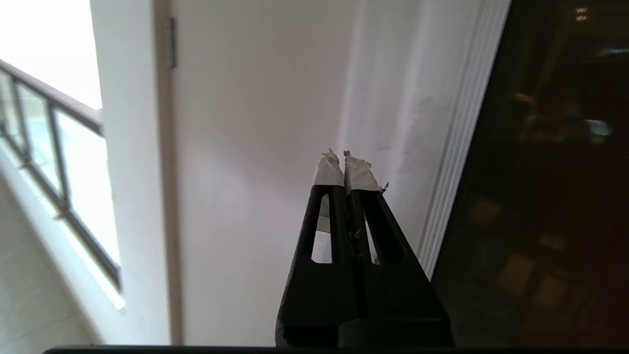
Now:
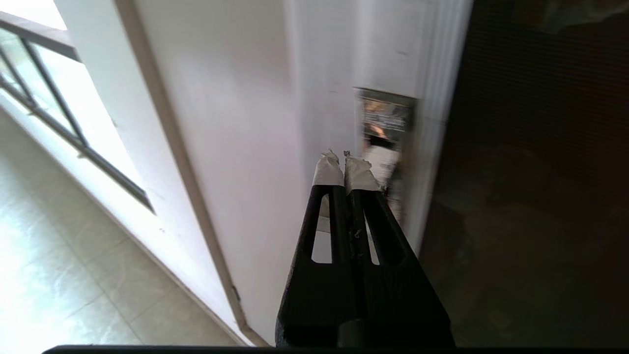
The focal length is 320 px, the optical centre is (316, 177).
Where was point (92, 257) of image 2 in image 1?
[25, 332]
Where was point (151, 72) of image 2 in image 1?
[168, 161]
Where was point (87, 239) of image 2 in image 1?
[28, 308]
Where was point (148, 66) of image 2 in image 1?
[167, 155]
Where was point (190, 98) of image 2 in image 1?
[198, 190]
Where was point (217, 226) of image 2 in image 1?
[187, 317]
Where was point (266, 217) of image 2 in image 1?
[243, 315]
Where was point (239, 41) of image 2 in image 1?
[257, 156]
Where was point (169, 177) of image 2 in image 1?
[152, 257]
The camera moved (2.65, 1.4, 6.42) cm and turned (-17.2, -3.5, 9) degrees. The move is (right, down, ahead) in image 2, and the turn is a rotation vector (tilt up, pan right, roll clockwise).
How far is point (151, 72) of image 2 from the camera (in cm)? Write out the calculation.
Same point in image 1: (168, 161)
Lens distortion: small
With the camera's turn undone = (168, 161) rotated by (17.2, 3.5, -9) degrees = (176, 86)
Disparity in x = 176 − 151 = 25 px
Pixels from centre = 176 − 316 = -140 px
Depth = (focal length × move right − pixels from centre × move ahead) / disparity = (320 × 2.65 − (-140) × 6.42) / 25 = (848 − (-898.8)) / 25 = 1746.8 / 25 = 69.9 cm
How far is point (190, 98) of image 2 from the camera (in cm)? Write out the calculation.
Same point in image 1: (198, 190)
Lens distortion: small
With the camera's turn undone = (198, 190) rotated by (17.2, 3.5, -9) degrees = (213, 110)
Disparity in x = 213 − 190 = 23 px
Pixels from centre = 213 − 316 = -103 px
Depth = (focal length × move right − pixels from centre × move ahead) / disparity = (320 × 2.65 − (-103) × 6.42) / 23 = (848 − (-661.26)) / 23 = 1509.26 / 23 = 65.6 cm
